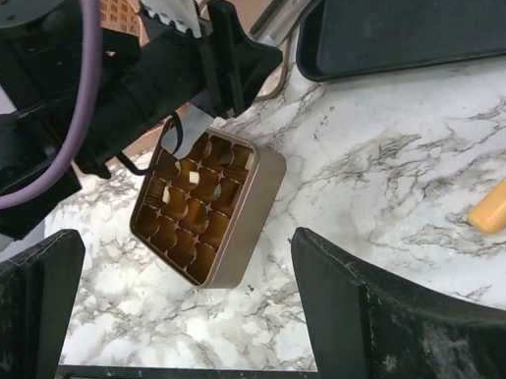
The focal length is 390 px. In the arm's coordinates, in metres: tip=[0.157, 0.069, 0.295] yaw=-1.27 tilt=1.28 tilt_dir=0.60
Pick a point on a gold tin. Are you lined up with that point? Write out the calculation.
Gold tin: at (258, 207)
Going straight down, the gripper lands at: (421, 272)
Gap right in the image ≈ -0.154 m
Gap up in the image ≈ 0.084 m
Image right, in the arm's axes = (cos(yaw), sin(yaw)) = (cos(-1.27), sin(-1.27)) = (0.296, -0.955)
Image up, in the arm's axes = (-sin(yaw), cos(yaw)) = (0.955, 0.296)
Move = gap right × image right + gap up × image up = -0.154 × (0.296, -0.955) + 0.084 × (0.955, 0.296) = (0.035, 0.172) m
New position = tip + move = (0.157, 0.069) + (0.035, 0.172) = (0.192, 0.241) m
Length of the move = √(0.035² + 0.172²) = 0.176 m
Lined up (within 0.02 m)? 0.176 ≥ 0.02, so no
